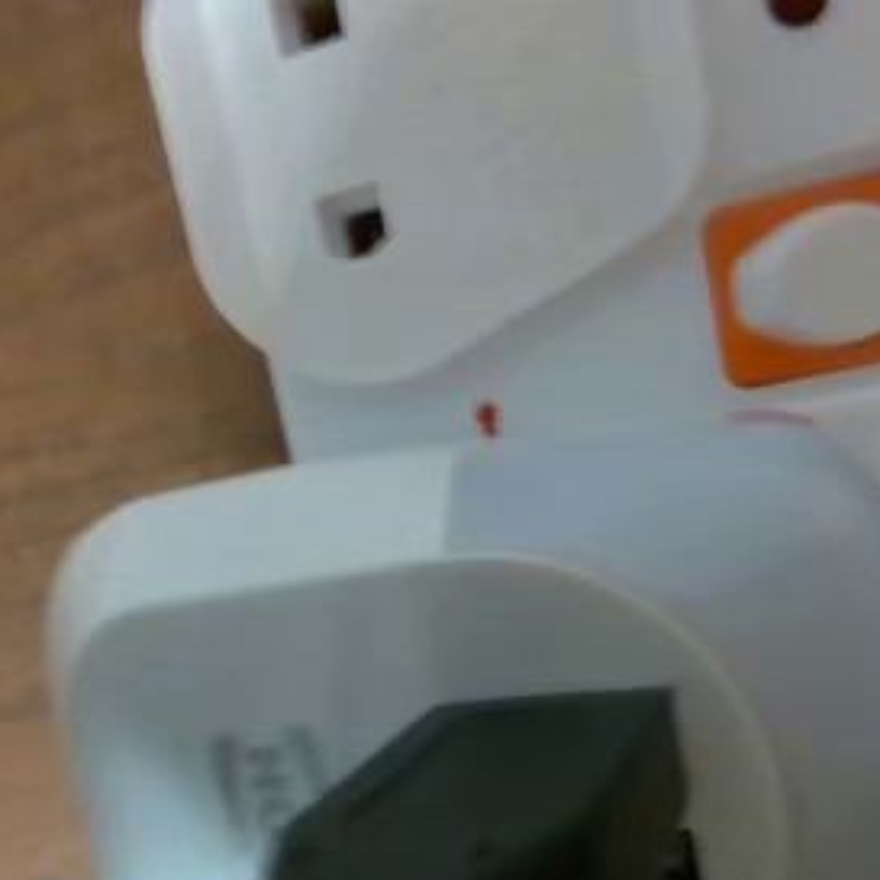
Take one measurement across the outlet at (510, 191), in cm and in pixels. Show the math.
Actual size ≈ 4.6 cm
Edges: (178, 191), (691, 191)
Apparent size = 691 - 178 = 513 px
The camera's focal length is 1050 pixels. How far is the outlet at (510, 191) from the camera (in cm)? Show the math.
Distance from the camera = focal length × actual size / apparent size = 1050 × 4.6 / 513 = 9.4 cm
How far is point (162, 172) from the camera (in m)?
0.130
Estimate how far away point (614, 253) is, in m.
0.088
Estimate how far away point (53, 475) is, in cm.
14.5
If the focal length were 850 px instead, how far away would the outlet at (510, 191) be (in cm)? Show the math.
Distance from the camera = focal length × actual size / apparent size = 850 × 4.6 / 513 = 7.6 cm
